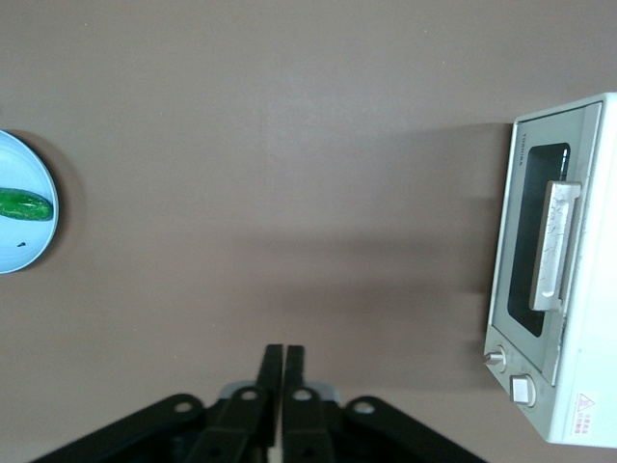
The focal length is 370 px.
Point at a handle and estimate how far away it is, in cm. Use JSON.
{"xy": [562, 193], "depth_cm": 36.5}
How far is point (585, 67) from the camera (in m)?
0.520
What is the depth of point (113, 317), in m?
0.604
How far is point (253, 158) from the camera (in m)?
0.555
